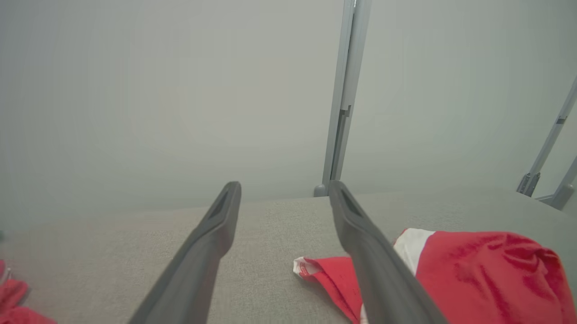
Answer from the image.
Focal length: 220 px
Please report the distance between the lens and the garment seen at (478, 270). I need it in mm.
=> 195 mm.
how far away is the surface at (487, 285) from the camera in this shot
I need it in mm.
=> 186 mm.
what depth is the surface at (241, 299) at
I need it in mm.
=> 230 mm.
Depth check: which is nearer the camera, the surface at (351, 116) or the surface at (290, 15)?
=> The surface at (290, 15).
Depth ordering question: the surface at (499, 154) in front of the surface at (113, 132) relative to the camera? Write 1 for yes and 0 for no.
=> 0
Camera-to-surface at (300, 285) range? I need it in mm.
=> 248 mm.
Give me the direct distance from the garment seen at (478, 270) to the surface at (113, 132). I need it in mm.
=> 722 mm.
